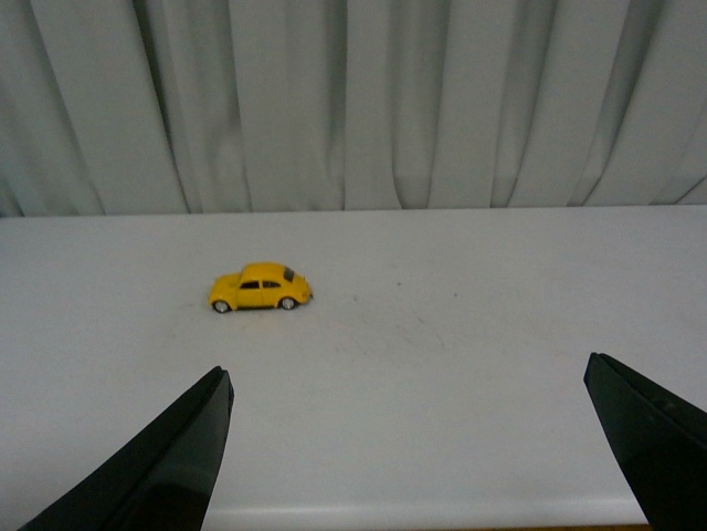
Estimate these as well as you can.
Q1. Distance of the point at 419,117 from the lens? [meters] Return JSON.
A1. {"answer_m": 0.611}

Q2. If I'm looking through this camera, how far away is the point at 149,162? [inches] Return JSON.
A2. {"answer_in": 24.8}

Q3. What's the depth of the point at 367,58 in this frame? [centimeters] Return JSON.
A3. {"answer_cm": 54.8}

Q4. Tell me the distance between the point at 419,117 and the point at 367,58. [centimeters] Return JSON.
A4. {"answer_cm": 11.1}

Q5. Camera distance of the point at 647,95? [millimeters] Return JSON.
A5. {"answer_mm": 587}

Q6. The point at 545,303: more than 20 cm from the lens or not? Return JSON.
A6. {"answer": true}

